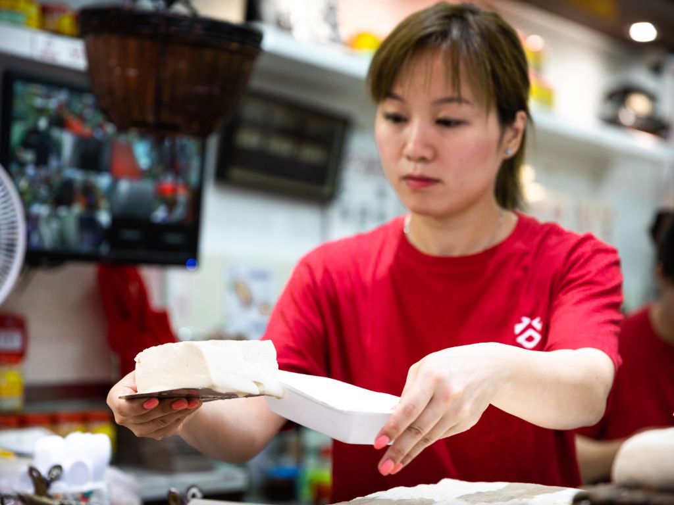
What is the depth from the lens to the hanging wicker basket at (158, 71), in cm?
178.6
